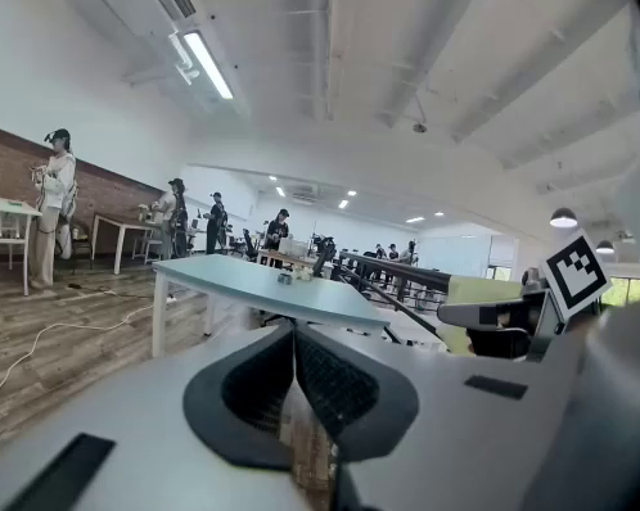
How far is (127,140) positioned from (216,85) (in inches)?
66.79

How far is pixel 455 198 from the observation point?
3.433 m

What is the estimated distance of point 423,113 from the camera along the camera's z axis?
2219mm

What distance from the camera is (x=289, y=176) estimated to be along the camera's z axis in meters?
3.264

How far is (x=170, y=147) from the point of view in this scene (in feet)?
8.856

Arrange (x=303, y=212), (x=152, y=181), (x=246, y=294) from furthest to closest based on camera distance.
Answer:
(x=303, y=212), (x=152, y=181), (x=246, y=294)

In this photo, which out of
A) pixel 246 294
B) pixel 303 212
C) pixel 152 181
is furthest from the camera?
pixel 303 212

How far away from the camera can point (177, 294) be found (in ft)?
6.690

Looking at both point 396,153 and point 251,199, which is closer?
point 396,153

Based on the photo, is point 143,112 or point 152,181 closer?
point 143,112

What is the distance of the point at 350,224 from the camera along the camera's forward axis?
5600 millimetres

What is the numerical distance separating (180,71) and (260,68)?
3.950ft

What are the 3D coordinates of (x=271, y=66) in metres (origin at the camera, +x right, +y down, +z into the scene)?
(-0.598, -2.712, 1.960)

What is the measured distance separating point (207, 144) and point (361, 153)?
309.4 cm

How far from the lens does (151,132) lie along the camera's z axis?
2.148 m

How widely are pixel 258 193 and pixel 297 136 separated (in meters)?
2.756

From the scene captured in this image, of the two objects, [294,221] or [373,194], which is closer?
[373,194]

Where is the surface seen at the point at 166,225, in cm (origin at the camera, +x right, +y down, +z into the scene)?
(-238.1, -42.6, 243.5)

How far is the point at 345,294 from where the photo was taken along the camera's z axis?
1.256 meters

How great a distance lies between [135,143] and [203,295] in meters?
2.739

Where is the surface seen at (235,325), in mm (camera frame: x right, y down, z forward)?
(-850, 749, 1861)

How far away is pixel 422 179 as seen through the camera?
132.62 inches

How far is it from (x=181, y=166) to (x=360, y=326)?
175.48 inches
